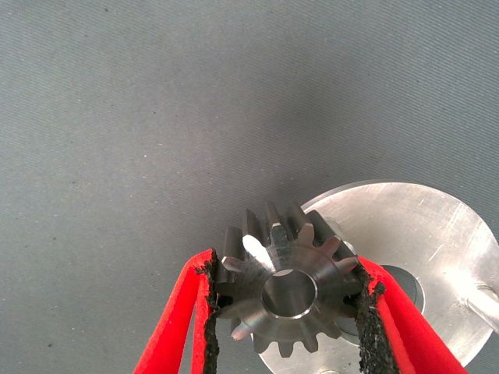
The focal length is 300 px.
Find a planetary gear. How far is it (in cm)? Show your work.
Position in the image: (284, 281)
Endpoints: (217, 268), (358, 292)
Size in the image = √((358 - 217)² + (292 - 268)²) = 143 px
Real size ≈ 4.0 cm
Depth = focal length · real size / size in the image = 300 · 4.0 / 143 = 8.4 cm
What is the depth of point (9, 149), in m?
0.138
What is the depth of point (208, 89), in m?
0.134
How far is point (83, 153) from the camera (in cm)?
13.9
